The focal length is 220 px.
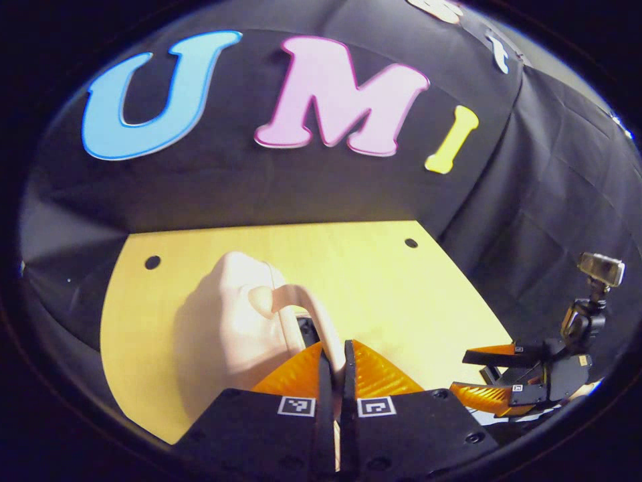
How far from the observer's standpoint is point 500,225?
73.9 centimetres

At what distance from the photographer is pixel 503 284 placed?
2.442ft

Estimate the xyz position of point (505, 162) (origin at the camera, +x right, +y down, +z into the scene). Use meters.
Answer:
(0.787, -0.400, 0.608)

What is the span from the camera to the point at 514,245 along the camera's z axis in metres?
0.68

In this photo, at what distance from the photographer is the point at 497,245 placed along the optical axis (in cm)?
77.0

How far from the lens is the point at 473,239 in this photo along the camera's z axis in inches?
33.62

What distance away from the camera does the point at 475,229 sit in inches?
32.63

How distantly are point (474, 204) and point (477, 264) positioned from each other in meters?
0.36

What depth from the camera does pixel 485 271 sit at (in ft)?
2.76

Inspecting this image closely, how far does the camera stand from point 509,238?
707 millimetres

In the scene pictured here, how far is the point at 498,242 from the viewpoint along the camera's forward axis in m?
0.76

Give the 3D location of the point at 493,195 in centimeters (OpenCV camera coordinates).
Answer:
(77.0, -24.2, 71.0)

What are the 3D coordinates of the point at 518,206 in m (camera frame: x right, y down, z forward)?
(0.881, -0.185, 0.643)
